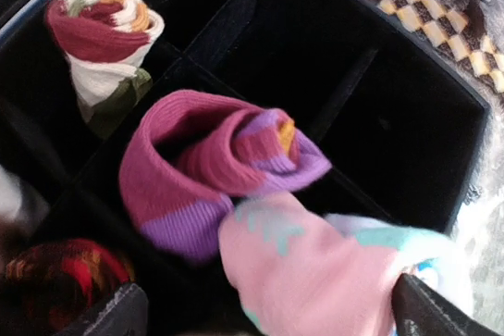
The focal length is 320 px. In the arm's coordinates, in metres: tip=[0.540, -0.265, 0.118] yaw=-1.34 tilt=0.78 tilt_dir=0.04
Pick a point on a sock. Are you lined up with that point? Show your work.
Sock: at (103, 26)
Where the gripper would land if lowered straight down: (265, 295)
Gap right in the picture ≈ -0.063 m
Gap up in the picture ≈ 0.093 m
Picture right, in the arm's axes = (cos(yaw), sin(yaw)) = (cos(-1.34), sin(-1.34)) = (0.229, -0.973)
Picture up, in the arm's axes = (-sin(yaw), cos(yaw)) = (0.973, 0.229)
Move = gap right · picture right + gap up · picture up = -0.063 · (0.229, -0.973) + 0.093 · (0.973, 0.229) = (0.076, 0.083) m
New position = tip + move = (0.540, -0.265) + (0.076, 0.083) = (0.616, -0.182) m
Length of the move = √(0.076² + 0.083²) = 0.113 m
Lined up (within 0.02 m)? 0.113 ≥ 0.02, so no
